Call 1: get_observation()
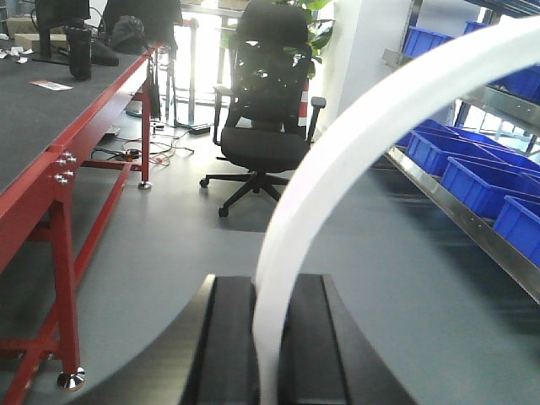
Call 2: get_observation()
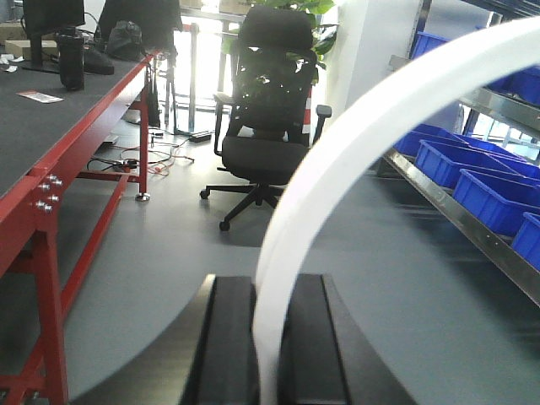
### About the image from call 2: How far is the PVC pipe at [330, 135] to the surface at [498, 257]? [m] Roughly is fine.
The distance is about 1.9 m.

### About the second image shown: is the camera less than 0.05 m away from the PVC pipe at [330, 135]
No.

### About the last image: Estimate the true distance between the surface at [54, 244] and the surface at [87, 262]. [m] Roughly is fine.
Roughly 0.7 m in a straight line.

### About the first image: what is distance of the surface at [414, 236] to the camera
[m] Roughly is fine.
Depth: 2.4 m.

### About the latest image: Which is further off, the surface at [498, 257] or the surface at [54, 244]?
Looks like the surface at [498, 257].

